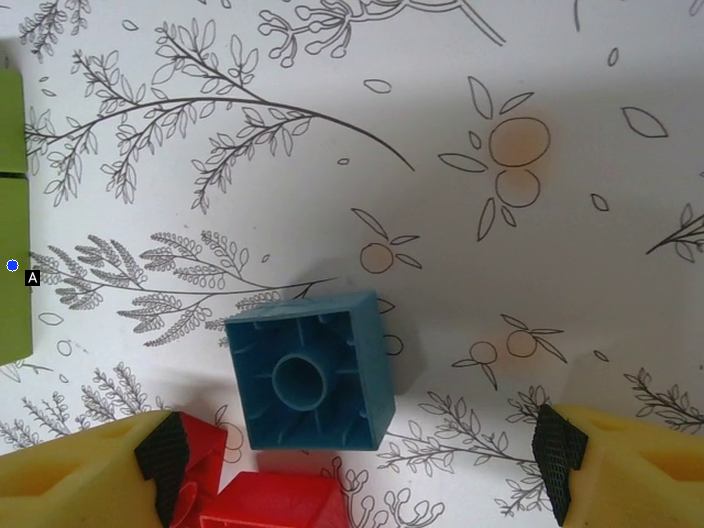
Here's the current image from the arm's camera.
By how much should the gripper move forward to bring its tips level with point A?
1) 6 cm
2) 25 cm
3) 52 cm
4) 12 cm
1) 6 cm
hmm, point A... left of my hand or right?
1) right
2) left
2) left
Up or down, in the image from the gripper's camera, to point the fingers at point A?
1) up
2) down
1) up
